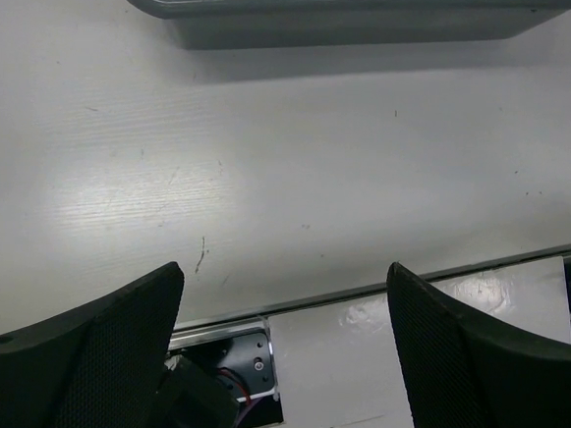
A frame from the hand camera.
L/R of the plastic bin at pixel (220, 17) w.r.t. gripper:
Left.
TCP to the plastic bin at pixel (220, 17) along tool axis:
0.236 m.
